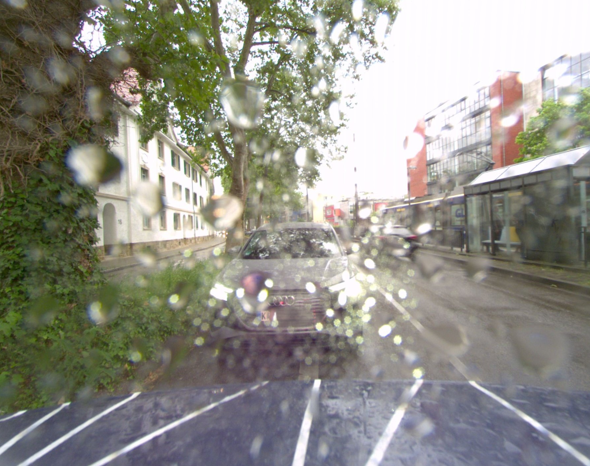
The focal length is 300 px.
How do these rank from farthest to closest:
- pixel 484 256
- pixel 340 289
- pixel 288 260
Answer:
pixel 484 256 → pixel 288 260 → pixel 340 289

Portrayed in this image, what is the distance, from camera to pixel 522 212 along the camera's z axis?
338 inches

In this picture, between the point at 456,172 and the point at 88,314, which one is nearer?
the point at 88,314

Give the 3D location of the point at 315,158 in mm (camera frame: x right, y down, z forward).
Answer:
(1344, -4590, 18530)

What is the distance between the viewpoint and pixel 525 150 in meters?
25.6

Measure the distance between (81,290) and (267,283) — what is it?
203 centimetres

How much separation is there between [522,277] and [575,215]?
1998 millimetres

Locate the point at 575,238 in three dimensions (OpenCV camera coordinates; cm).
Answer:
(757, 15, 751)

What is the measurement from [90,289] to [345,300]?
115 inches

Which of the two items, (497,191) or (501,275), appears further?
(497,191)

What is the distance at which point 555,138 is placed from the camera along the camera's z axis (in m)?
23.3

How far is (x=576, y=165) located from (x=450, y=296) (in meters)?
4.93

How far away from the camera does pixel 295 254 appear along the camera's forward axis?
6.42 m

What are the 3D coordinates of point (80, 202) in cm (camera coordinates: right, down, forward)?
(-250, -36, 376)

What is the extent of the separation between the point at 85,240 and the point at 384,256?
27.5 ft

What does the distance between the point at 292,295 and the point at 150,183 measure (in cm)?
2386

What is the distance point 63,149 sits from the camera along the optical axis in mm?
3356

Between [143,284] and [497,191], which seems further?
[497,191]

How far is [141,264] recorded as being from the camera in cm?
1681

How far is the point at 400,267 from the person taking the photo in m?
10.8

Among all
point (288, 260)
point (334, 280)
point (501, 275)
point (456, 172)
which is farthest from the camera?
point (456, 172)

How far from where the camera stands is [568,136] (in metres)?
22.3

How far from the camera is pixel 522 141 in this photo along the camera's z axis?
2596 cm
